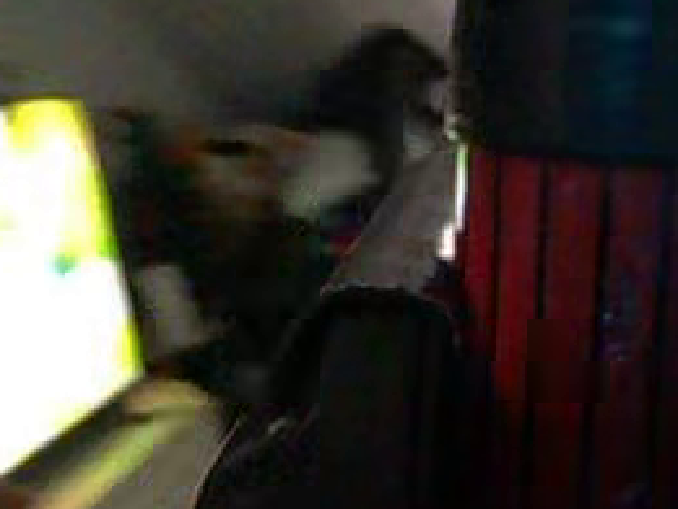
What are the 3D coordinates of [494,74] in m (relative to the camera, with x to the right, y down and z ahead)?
(0.011, -0.013, 0.073)

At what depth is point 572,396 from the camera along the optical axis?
7.5 centimetres

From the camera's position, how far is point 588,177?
7.1 cm

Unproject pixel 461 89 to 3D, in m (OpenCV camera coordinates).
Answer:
(0.009, -0.012, 0.077)

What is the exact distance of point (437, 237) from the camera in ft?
0.263

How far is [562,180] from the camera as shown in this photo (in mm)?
71

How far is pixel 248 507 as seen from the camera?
0.222ft

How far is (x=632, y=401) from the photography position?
0.246ft

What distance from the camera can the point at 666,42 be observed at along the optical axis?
68 mm

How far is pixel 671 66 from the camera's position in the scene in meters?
0.069

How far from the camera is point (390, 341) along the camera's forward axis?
7.2 centimetres
